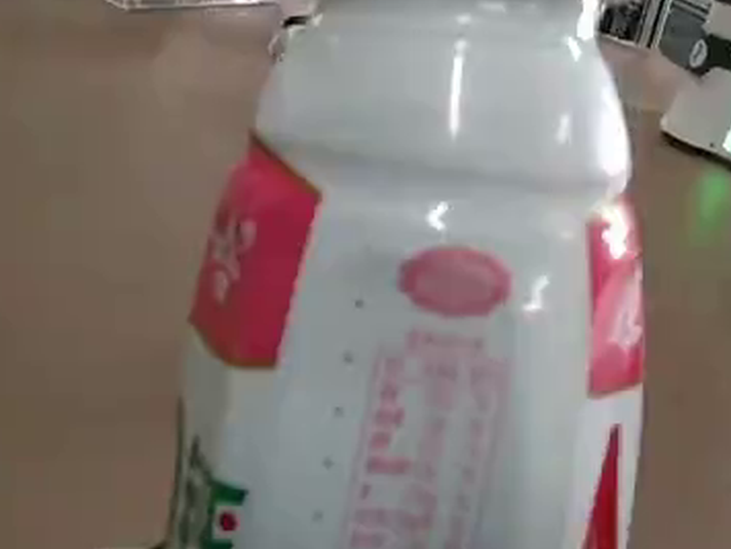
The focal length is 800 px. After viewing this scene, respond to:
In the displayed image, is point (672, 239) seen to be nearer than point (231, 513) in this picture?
No

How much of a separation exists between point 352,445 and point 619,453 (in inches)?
1.31

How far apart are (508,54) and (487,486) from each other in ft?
0.16

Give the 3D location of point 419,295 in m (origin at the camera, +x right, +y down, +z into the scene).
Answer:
(0.006, 0.002, 0.085)

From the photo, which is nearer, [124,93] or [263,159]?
[263,159]

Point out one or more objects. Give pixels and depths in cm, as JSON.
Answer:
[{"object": "red-and-white label", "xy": [438, 414], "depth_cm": 8.7}]

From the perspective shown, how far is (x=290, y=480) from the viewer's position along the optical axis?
9.0 centimetres

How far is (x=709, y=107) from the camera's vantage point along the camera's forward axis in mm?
976

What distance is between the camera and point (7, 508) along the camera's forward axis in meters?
0.35

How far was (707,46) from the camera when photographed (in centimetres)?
96.9

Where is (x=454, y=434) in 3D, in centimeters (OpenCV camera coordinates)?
(1.0, 1.7, 8.8)

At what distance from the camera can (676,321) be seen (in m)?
0.59

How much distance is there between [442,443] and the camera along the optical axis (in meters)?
0.09

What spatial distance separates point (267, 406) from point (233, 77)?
2.975 ft

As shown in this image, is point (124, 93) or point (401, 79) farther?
point (124, 93)

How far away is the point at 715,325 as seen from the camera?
59.2 centimetres

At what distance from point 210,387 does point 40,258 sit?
48.1 centimetres

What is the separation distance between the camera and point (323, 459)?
0.291ft
